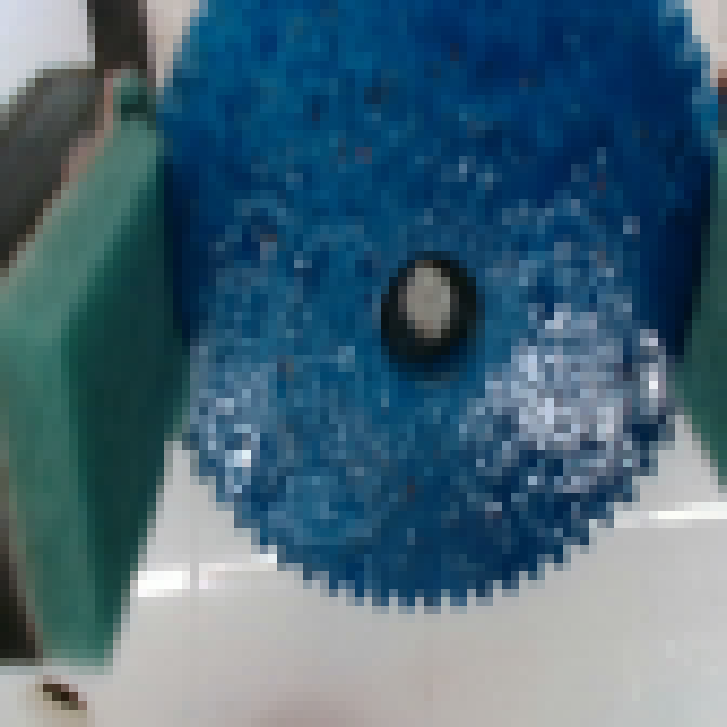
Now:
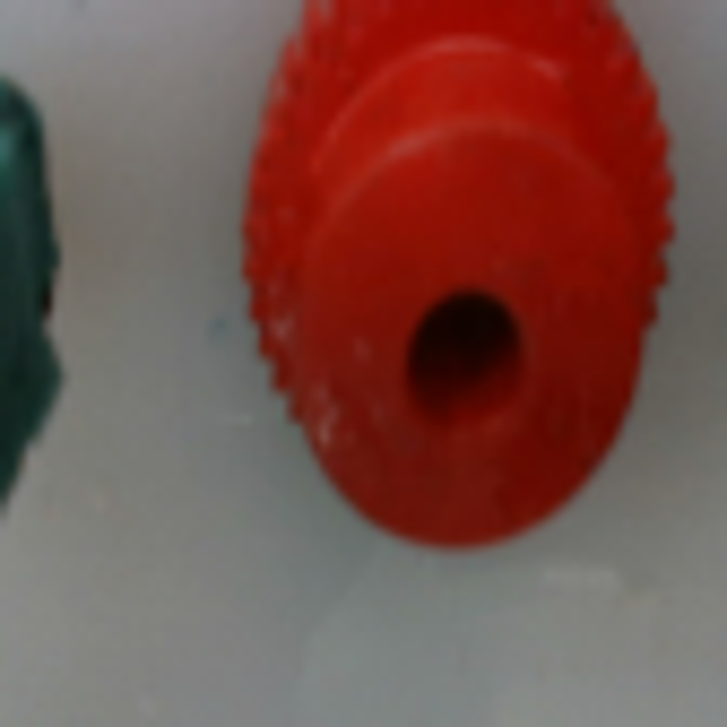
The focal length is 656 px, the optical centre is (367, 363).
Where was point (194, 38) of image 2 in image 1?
out of view
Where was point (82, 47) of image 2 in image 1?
out of view
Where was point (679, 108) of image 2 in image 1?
out of view
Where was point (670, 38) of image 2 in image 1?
out of view
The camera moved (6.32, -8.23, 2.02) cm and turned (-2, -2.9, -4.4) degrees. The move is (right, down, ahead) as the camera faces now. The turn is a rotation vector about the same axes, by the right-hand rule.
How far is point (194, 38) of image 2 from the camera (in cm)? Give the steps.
Same point in image 1: out of view, so can't triangulate
Depth ≈ 22.0 cm
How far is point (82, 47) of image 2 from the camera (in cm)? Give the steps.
Same point in image 1: out of view, so can't triangulate
Depth ≈ 22.1 cm
